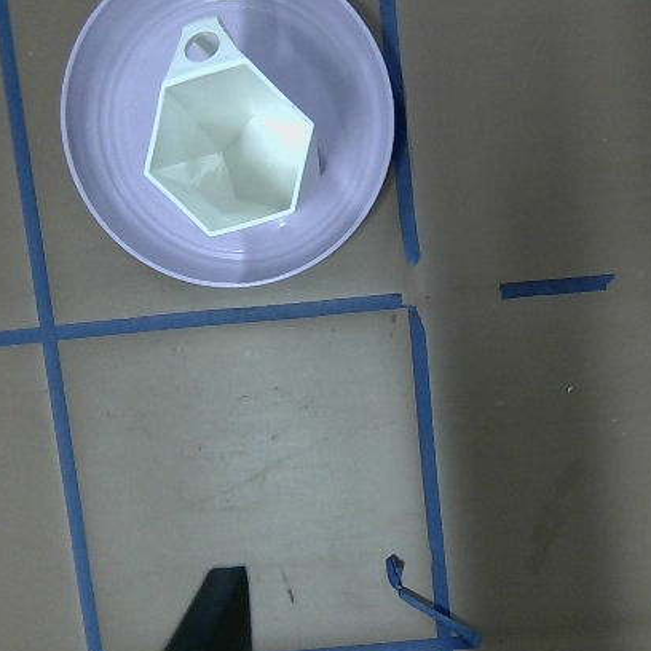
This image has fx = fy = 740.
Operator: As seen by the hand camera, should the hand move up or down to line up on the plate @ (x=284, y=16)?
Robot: up
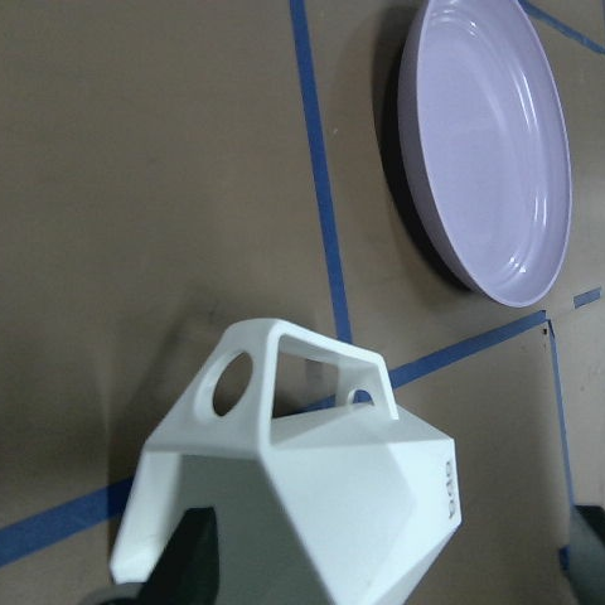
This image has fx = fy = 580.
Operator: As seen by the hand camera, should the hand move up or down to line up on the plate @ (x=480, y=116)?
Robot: up
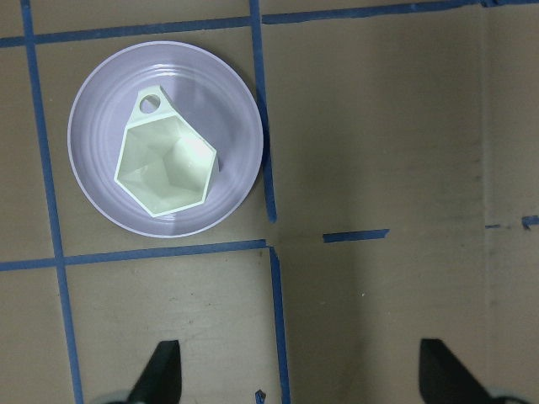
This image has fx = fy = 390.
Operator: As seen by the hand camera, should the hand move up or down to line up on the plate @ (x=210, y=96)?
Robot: up
